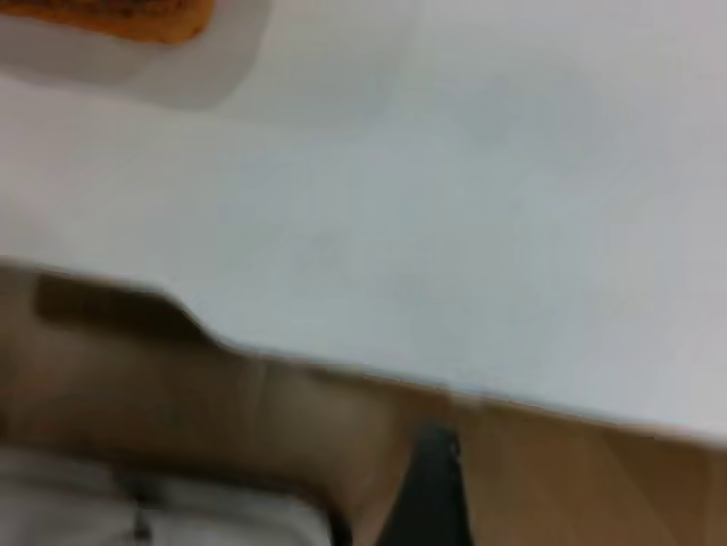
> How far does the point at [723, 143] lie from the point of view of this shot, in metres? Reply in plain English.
The depth at the point at [723, 143] is 0.471 m.
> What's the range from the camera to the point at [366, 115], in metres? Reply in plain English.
The camera sees the point at [366, 115] at a depth of 0.467 m.
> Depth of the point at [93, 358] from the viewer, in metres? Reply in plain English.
The point at [93, 358] sits 0.493 m from the camera.
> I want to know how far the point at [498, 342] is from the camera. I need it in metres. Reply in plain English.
The distance from the camera to the point at [498, 342] is 0.456 m.
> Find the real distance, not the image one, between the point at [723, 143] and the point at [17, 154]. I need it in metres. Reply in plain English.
In the real scene, the point at [723, 143] and the point at [17, 154] are separated by 0.471 m, point to point.
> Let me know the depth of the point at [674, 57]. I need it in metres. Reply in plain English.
From where the picture was taken, the point at [674, 57] is about 0.474 m away.
